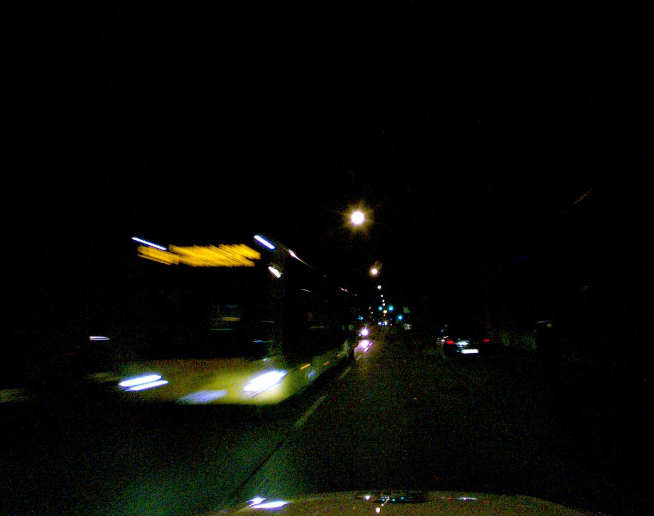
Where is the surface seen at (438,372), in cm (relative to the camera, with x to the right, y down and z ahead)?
(332, 333, 1283)

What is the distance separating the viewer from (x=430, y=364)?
15.7m

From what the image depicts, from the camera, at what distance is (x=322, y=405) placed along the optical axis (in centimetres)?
825

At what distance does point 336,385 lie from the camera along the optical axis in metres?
11.0

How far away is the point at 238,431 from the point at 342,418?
1616 mm

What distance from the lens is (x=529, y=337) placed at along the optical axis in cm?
1772

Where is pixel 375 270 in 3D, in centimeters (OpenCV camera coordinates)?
(664, 159, 5952)

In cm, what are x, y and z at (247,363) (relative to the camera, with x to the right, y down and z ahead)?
(-132, 177, 779)

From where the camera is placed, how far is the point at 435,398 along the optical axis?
28.4 ft

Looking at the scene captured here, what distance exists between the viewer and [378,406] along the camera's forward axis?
8.00 metres

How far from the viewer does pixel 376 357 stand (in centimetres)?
1984

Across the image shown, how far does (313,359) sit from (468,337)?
686 cm

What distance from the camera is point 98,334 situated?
1428 cm

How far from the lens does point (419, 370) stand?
1387cm

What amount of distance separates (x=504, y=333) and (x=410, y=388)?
13.7 m
